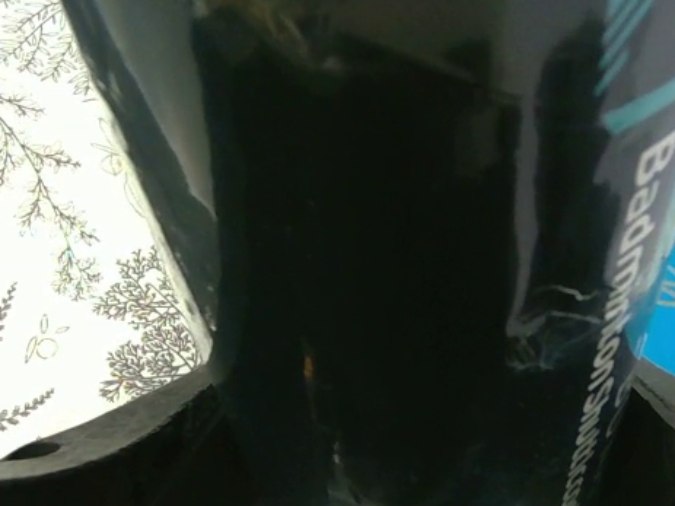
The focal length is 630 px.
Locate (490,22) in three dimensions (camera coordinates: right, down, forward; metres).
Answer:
(0.011, -0.016, 0.044)

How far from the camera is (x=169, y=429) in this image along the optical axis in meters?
0.087

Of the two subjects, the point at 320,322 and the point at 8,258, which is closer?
the point at 320,322

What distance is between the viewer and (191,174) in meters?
0.058

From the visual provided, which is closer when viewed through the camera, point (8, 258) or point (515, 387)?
point (515, 387)

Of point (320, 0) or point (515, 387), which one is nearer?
point (320, 0)

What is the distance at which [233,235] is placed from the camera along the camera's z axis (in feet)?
0.199

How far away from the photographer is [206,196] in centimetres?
5.9

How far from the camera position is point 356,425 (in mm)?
71

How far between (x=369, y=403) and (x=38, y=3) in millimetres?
285

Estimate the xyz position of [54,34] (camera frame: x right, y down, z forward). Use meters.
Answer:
(-0.118, -0.093, 0.288)

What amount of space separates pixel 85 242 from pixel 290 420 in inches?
8.42

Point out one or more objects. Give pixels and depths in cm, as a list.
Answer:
- black tube (420,191): 5.2 cm

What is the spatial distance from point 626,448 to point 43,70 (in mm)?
273

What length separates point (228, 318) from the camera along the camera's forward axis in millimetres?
70

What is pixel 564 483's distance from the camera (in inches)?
3.24

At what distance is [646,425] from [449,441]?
0.036m

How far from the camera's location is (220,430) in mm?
100
